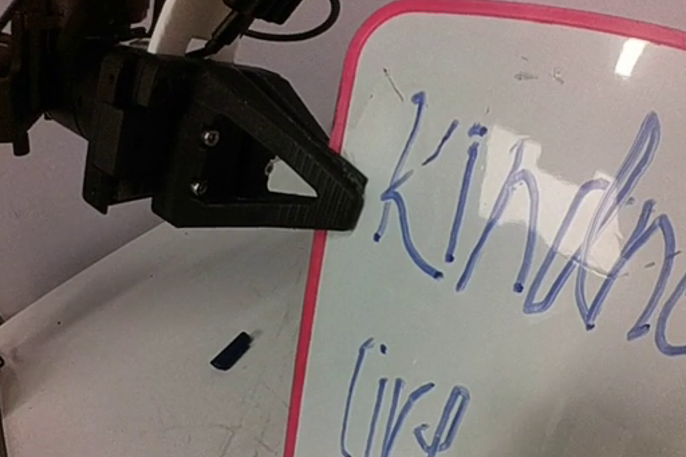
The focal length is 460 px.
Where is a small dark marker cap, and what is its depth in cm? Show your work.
Location: (225, 359)
Opposite edges: (217, 368), (250, 336)
Apparent size = √((250 − 217)² + (368 − 336)²) = 46 px
True size ≈ 4.3 cm
Distance = focal length × true size ÷ apparent size = 460 × 4.3 ÷ 46 = 43.0 cm
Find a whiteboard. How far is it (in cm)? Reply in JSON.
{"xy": [554, 346], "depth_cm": 13.9}
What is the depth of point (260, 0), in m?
0.159
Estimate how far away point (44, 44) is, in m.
0.172
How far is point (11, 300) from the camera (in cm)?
50.5
